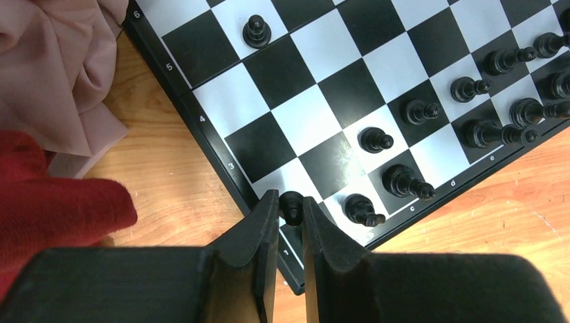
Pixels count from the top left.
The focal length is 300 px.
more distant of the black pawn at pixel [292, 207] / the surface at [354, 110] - The surface at [354, 110].
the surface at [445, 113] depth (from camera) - 7.3 inches.
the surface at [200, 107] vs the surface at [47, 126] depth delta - 1.3 inches.
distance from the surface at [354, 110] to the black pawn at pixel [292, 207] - 3.0 inches.
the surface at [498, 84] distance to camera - 7.4 inches.
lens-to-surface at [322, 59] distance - 6.9 inches.
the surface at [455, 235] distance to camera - 8.4 inches.
